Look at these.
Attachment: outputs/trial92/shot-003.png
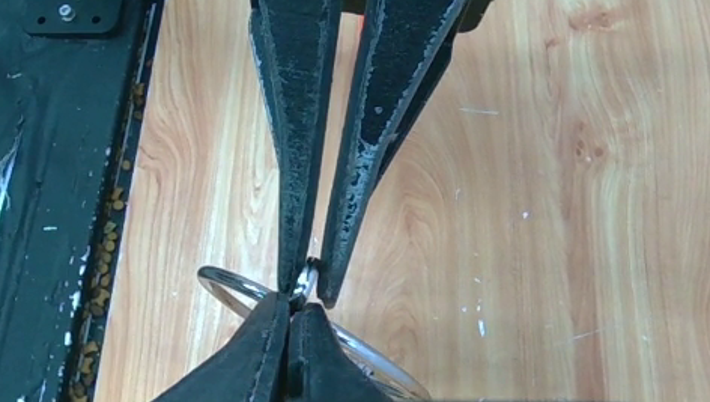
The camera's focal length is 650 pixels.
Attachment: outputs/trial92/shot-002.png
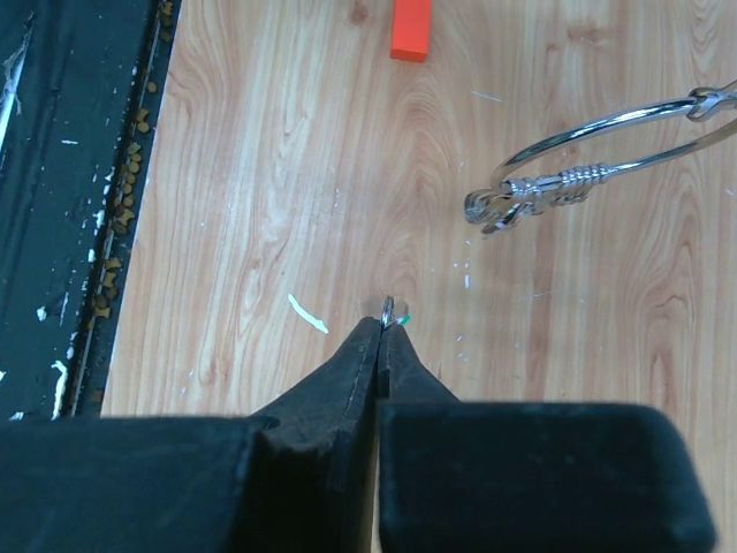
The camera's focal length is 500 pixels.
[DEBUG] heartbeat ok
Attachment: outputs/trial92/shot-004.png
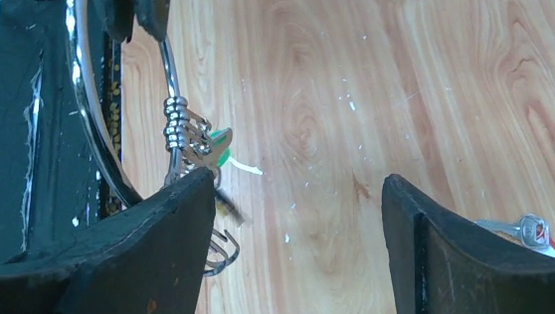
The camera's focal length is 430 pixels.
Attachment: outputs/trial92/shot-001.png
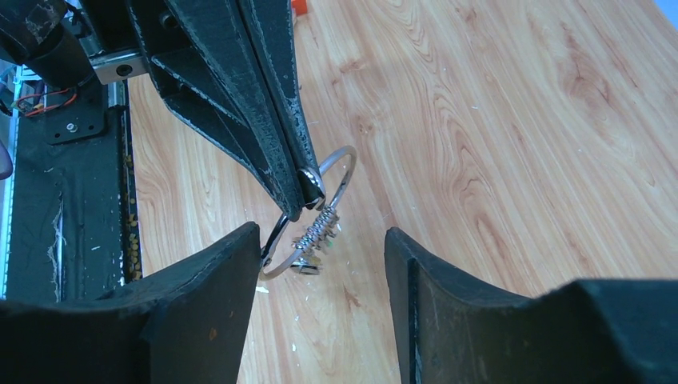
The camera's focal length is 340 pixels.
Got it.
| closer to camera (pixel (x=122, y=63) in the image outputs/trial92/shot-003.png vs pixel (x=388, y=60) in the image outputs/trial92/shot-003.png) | pixel (x=388, y=60) in the image outputs/trial92/shot-003.png |
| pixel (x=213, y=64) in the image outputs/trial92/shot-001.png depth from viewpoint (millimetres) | 101 |
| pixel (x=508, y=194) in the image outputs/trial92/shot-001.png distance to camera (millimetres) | 373 |
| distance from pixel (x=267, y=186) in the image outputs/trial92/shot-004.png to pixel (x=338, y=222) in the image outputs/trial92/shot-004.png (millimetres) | 67 |
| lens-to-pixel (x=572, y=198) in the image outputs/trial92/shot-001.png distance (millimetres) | 369 |
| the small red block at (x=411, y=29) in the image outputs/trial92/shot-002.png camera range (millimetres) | 330 |
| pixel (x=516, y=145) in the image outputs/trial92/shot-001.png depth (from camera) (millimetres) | 393 |
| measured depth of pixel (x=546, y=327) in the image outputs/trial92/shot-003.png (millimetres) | 346 |
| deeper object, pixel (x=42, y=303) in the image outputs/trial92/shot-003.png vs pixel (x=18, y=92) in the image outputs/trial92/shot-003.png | pixel (x=18, y=92) in the image outputs/trial92/shot-003.png |
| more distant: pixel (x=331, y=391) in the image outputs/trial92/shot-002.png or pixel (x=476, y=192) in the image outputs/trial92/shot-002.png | pixel (x=476, y=192) in the image outputs/trial92/shot-002.png |
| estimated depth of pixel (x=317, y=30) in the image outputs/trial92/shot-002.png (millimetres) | 336 |
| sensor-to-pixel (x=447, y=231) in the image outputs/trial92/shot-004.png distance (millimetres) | 87 |
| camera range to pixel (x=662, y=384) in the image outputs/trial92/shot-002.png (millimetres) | 333 |
